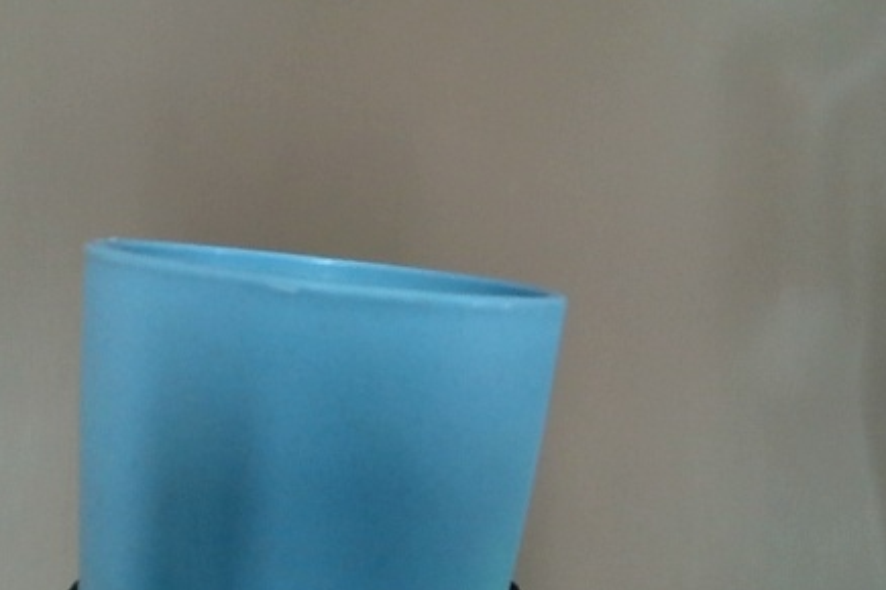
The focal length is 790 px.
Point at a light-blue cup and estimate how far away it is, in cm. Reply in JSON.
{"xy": [314, 430], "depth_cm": 9.5}
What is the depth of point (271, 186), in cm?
45.0
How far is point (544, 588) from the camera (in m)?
0.461
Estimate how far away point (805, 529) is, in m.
0.525
